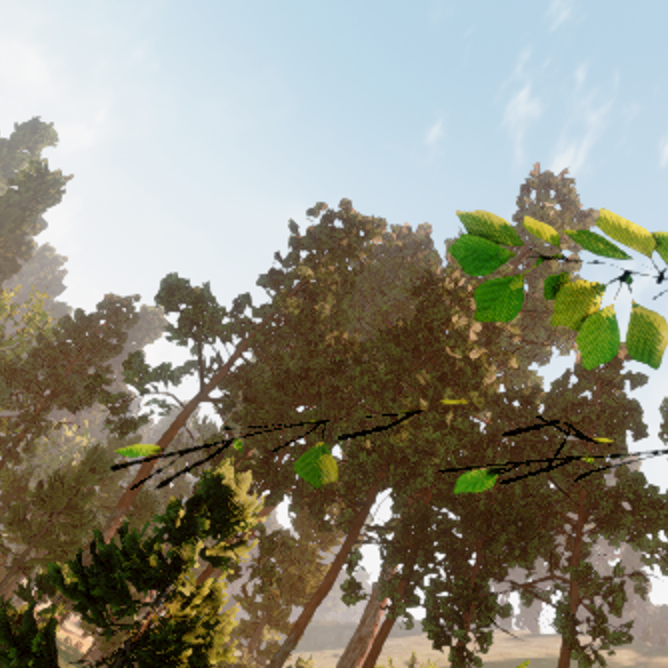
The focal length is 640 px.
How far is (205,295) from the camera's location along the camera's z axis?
45490 mm

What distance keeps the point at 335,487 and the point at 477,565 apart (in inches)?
413

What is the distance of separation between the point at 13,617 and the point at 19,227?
68.9 m

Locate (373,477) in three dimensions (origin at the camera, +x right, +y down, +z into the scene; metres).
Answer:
(2.38, 7.39, 34.54)

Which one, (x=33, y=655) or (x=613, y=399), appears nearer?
(x=33, y=655)

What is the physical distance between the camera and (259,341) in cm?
4568

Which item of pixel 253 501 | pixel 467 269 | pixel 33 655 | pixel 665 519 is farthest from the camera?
pixel 665 519

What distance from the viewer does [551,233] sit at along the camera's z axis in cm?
208

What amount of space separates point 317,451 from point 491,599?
96.0ft

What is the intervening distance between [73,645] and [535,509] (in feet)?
149

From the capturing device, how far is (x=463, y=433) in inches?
1388

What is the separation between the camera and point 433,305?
4015cm

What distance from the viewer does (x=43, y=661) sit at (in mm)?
13096

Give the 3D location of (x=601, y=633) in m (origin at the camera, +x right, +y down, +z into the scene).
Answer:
(12.38, 13.59, 28.90)

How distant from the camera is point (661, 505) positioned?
32.1 metres

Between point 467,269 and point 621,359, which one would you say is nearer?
point 467,269

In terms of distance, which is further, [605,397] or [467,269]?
[605,397]

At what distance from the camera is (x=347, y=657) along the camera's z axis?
46293 mm

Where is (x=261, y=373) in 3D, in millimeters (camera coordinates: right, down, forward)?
(-4723, 2582, 47676)

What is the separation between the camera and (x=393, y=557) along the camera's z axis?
34581 millimetres

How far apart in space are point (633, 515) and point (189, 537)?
88.1 ft

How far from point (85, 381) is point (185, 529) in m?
44.8

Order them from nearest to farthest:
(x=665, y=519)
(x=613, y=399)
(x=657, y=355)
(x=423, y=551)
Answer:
(x=657, y=355) → (x=665, y=519) → (x=423, y=551) → (x=613, y=399)
